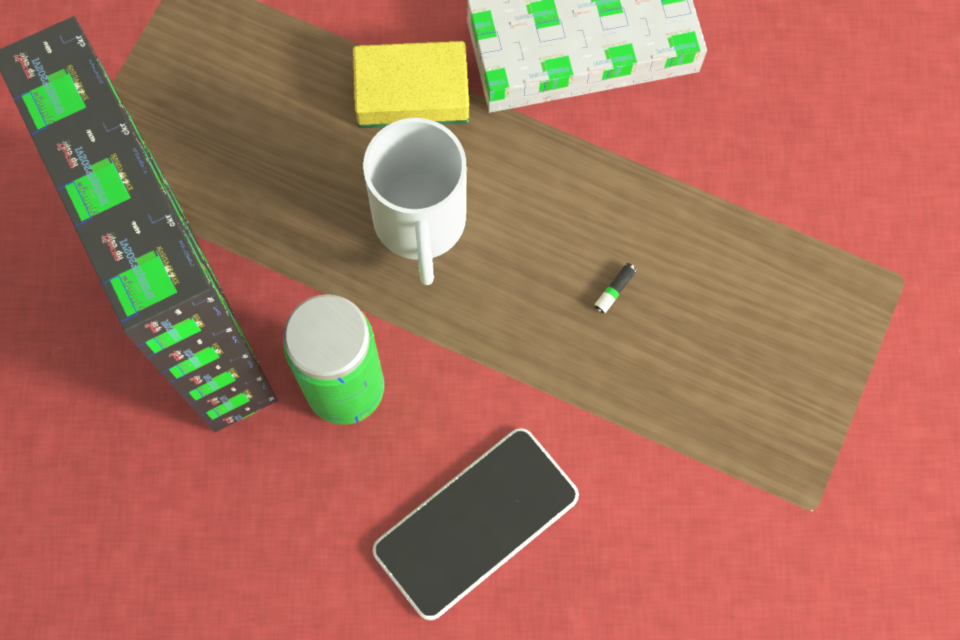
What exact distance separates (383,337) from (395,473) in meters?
0.107

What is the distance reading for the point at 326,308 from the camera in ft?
2.879

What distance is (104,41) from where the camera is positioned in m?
1.098

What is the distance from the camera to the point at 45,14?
1.105m

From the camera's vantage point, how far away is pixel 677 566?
0.985m

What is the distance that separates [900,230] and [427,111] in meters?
0.390

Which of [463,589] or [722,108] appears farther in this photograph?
[722,108]

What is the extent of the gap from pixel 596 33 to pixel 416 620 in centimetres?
47.9

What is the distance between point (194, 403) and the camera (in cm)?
91.6

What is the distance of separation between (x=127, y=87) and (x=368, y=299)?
270 mm

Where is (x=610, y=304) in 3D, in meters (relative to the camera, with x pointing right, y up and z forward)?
(0.102, 0.012, 1.033)

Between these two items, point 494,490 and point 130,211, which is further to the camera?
point 494,490

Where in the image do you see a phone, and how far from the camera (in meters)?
(475, 523), 0.984 meters

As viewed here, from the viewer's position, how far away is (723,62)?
1101 mm

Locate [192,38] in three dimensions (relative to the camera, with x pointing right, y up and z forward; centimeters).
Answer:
(-23.8, 23.3, 110.0)

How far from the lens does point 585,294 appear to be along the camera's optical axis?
104.3cm

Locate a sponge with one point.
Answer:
(410, 83)

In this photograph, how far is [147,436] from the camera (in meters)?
1.007

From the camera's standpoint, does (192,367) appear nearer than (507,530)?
Yes
